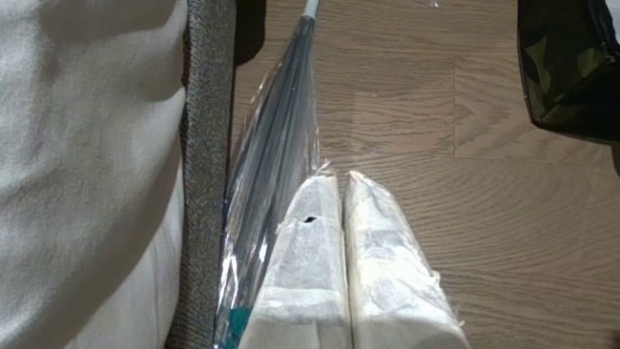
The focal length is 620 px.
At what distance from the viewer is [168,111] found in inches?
13.47

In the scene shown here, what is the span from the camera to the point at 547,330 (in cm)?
68.7

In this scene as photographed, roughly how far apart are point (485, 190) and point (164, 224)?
0.491m

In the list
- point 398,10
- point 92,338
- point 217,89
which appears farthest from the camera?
point 398,10

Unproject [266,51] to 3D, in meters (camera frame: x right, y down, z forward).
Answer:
(-0.055, -0.151, 0.771)

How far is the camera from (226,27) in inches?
21.85

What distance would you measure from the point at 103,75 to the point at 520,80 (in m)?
0.627

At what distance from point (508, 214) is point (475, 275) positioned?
0.083 meters

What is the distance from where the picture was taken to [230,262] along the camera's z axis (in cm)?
63.9

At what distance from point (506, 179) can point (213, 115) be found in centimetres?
39.4

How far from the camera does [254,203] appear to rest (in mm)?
681

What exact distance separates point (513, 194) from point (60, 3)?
623 millimetres

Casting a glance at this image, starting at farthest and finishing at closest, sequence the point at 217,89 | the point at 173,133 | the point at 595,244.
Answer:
the point at 595,244
the point at 217,89
the point at 173,133

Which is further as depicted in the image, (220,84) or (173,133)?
(220,84)

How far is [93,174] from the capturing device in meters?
0.219

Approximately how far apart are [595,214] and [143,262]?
597 mm

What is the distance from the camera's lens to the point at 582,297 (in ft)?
2.293

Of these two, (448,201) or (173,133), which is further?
(448,201)

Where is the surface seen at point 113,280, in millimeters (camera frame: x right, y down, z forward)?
(-84, 45, 255)

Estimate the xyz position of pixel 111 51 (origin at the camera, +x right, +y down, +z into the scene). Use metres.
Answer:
(-0.082, -0.050, 0.252)

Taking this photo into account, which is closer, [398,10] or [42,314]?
[42,314]

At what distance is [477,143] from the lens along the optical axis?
74.7 centimetres

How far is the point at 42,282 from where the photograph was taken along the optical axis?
186 mm
